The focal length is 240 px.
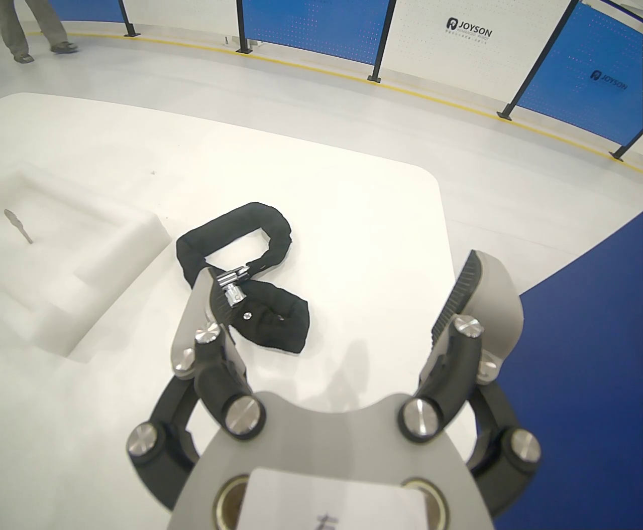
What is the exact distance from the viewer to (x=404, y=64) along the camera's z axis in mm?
2377

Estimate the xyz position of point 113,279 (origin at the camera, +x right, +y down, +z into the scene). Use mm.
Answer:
(-240, 35, 249)

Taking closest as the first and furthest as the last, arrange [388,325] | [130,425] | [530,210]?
1. [130,425]
2. [388,325]
3. [530,210]

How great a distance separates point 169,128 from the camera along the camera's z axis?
1.451 ft

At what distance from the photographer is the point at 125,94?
68.70 inches

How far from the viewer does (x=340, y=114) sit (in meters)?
2.011

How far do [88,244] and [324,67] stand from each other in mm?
3026

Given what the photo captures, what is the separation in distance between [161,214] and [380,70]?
291.1 cm

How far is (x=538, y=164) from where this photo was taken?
6.512 ft

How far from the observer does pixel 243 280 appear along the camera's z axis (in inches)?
10.50

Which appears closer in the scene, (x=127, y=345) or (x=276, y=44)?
(x=127, y=345)

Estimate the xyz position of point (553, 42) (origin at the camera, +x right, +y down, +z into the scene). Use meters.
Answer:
(1.977, -1.824, 1.928)

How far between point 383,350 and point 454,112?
112.06 inches

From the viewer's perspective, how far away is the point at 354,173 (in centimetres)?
44.8

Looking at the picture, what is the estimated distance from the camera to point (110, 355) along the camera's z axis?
215mm

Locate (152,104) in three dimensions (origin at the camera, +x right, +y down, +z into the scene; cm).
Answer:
(-134.5, -109.0, 170.8)

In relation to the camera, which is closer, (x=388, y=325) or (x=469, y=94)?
(x=388, y=325)

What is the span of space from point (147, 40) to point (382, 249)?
392.3 centimetres

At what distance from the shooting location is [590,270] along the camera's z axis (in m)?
0.337

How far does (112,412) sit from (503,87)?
3367 mm

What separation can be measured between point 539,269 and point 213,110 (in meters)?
2.351

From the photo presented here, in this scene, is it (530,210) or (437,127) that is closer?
(530,210)

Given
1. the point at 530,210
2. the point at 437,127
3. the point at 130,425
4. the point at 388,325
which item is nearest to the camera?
the point at 130,425
